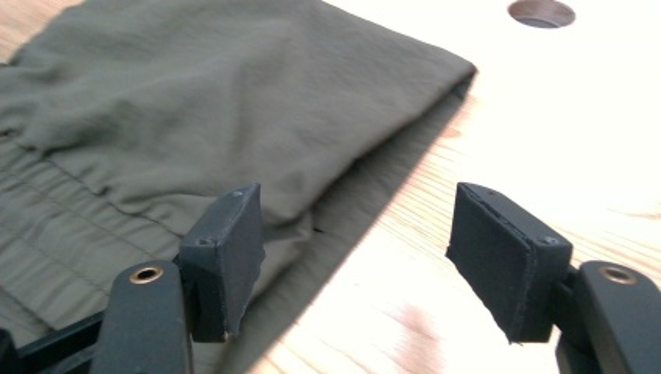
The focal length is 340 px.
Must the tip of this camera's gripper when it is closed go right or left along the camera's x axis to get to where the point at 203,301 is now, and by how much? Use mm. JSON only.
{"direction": "left", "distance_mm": 35}

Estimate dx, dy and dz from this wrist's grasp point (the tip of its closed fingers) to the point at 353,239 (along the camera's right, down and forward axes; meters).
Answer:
(0.002, 0.018, 0.048)

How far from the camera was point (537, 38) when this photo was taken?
0.247 metres

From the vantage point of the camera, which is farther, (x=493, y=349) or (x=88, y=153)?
(x=88, y=153)

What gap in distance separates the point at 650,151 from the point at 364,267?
0.542 feet

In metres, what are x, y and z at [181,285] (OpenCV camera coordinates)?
(-0.028, 0.019, 0.063)

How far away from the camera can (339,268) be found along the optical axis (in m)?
0.153

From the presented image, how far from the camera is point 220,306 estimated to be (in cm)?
7.1

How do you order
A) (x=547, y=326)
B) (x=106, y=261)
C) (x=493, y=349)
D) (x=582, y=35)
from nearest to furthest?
(x=547, y=326), (x=493, y=349), (x=106, y=261), (x=582, y=35)

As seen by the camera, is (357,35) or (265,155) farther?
(357,35)

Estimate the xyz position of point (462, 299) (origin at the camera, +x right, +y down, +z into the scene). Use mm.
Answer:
(55, 47, 140)

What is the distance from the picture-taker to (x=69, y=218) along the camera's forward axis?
6.86 inches

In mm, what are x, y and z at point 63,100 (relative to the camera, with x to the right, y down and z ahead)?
(-173, -56, 218)

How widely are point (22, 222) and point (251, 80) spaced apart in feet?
0.471

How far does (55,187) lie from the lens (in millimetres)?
189

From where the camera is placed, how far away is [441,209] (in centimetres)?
16.7

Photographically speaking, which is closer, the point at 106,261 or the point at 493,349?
the point at 493,349

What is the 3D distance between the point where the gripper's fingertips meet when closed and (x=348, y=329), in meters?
0.057

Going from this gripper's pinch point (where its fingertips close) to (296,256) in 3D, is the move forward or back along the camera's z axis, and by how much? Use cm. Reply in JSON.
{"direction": "forward", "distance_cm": 4.1}

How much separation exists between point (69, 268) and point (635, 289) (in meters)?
0.202

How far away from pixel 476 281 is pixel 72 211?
197 mm

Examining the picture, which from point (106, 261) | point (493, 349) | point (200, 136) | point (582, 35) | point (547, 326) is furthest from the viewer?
point (582, 35)

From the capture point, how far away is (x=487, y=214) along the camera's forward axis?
0.272 ft

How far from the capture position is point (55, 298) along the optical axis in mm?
148

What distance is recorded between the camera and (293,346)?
0.135 metres

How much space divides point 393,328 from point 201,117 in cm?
15.2

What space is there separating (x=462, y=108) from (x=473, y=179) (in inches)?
2.20
